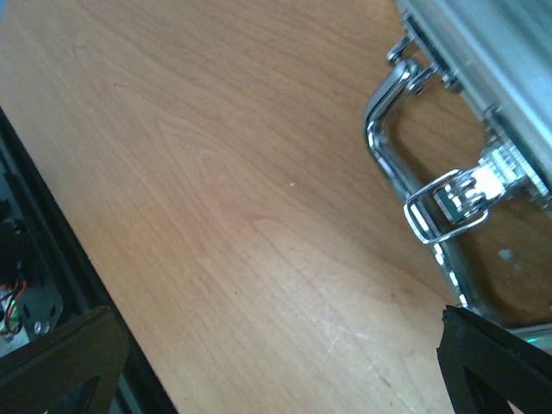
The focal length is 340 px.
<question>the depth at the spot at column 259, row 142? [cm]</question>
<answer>~18.6 centimetres</answer>
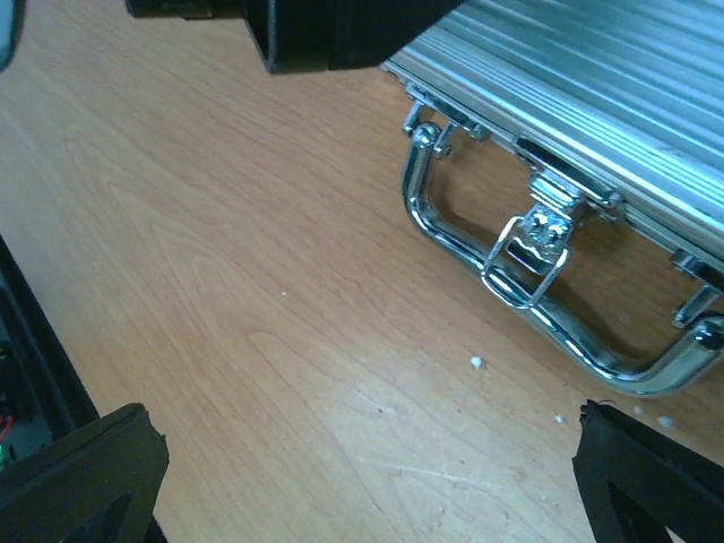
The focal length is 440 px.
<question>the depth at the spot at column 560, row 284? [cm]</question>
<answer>~14.2 centimetres</answer>
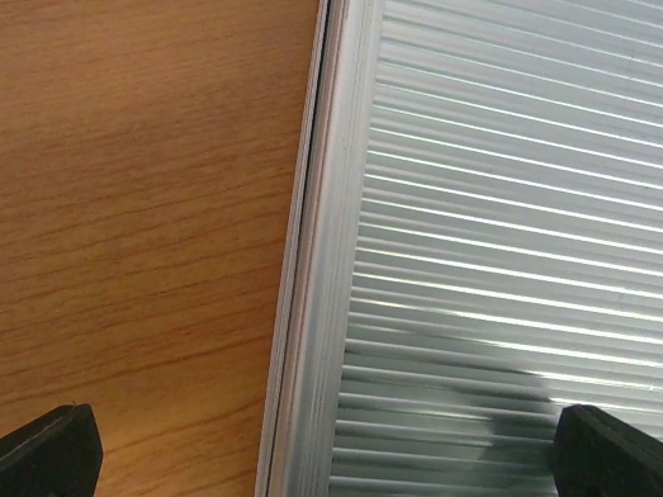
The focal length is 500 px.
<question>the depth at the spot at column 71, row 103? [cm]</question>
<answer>~15.0 centimetres</answer>
